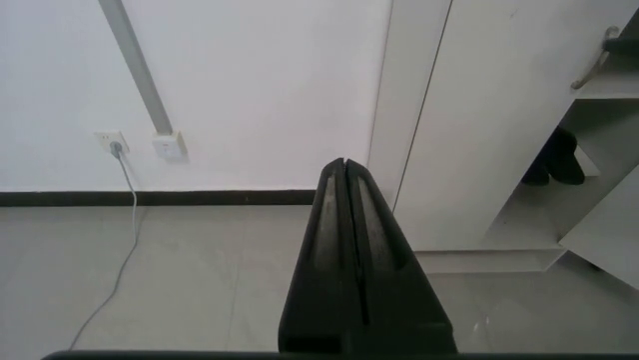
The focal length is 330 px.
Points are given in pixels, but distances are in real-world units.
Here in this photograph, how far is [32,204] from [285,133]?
789 mm

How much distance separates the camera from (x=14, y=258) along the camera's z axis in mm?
855

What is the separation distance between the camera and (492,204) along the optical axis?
2.162 ft

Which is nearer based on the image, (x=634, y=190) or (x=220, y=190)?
(x=634, y=190)

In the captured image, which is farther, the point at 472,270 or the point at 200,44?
the point at 472,270

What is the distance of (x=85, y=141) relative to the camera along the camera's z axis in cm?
79.7

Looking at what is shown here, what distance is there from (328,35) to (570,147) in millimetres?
570

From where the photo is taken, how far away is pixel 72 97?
0.713 metres

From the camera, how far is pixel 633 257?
694 mm

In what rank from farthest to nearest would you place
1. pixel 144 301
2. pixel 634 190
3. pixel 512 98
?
pixel 144 301, pixel 634 190, pixel 512 98

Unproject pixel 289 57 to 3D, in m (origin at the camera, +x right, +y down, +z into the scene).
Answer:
(-0.061, -0.261, 0.673)

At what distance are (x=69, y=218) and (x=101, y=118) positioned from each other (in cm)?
37.5

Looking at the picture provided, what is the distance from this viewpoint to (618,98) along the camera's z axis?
2.019 ft

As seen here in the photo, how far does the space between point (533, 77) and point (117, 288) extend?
981mm

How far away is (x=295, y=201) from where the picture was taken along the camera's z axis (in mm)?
977

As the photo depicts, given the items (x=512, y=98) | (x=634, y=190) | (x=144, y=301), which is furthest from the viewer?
(x=144, y=301)

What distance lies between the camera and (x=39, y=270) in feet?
2.740

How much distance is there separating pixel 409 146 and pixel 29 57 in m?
0.770

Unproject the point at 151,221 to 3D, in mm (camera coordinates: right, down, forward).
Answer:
(-482, 110, 931)

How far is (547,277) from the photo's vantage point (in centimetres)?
86.1

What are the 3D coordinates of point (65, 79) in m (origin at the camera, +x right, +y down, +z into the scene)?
(-0.540, -0.221, 0.684)

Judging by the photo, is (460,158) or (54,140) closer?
(460,158)

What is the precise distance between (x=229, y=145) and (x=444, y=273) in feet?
2.163
